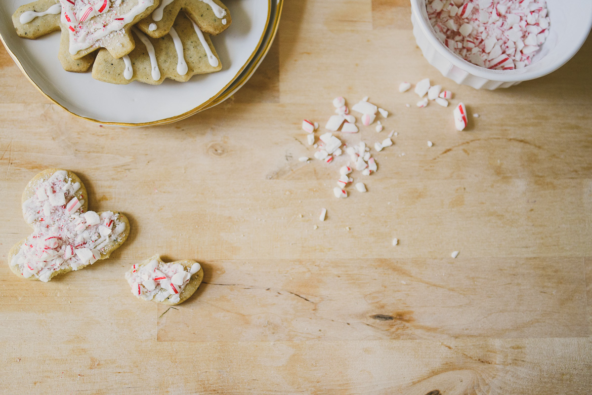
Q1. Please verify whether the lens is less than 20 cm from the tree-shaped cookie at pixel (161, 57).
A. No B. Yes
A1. A. No

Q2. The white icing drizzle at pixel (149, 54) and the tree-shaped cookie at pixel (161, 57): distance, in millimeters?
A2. 7 mm.

